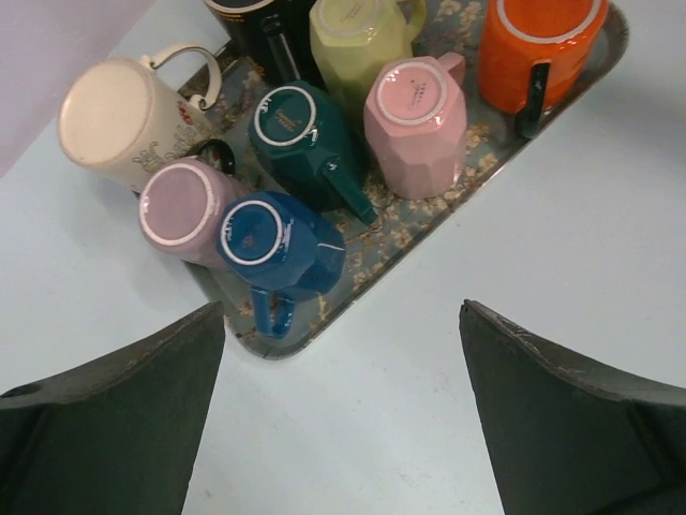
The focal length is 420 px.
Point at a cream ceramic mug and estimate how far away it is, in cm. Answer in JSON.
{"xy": [124, 123], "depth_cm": 34.4}
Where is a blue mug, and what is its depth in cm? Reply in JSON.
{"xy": [274, 241], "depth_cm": 28.9}
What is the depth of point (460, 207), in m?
0.38
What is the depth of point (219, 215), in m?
0.34
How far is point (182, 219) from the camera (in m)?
0.34
